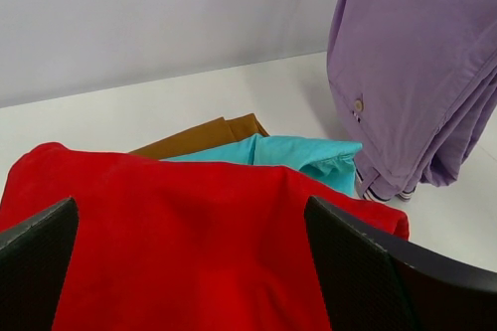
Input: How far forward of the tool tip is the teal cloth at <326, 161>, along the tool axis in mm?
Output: 75 mm
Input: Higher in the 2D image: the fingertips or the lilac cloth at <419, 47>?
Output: the lilac cloth at <419, 47>
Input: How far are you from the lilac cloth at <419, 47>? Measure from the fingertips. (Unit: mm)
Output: 330 mm
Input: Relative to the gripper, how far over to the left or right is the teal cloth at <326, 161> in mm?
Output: 87 mm right
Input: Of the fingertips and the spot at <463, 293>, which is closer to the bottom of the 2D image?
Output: the spot at <463, 293>
